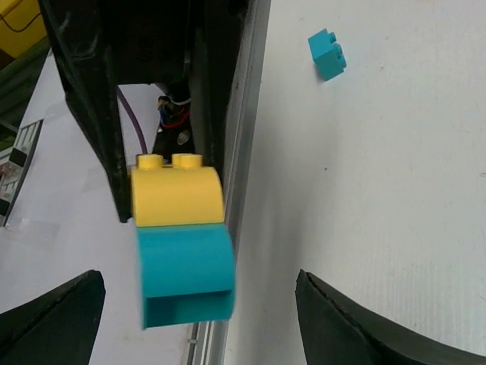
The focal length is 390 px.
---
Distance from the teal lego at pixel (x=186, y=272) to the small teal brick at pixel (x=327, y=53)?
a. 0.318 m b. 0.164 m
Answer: a.
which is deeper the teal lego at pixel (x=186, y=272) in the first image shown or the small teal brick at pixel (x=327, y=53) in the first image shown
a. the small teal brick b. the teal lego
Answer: a.
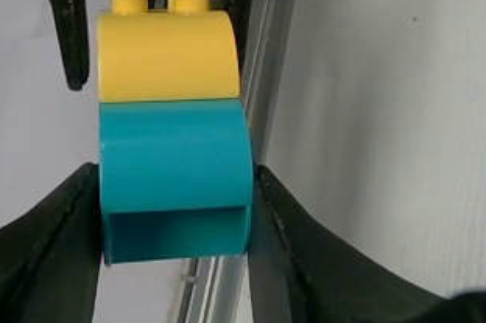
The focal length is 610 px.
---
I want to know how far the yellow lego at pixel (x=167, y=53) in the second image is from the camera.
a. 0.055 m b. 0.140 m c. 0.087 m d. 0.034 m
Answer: b.
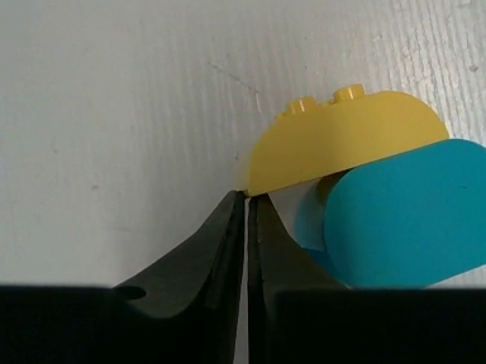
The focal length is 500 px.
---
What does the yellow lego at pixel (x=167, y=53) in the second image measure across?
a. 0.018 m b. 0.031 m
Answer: b.
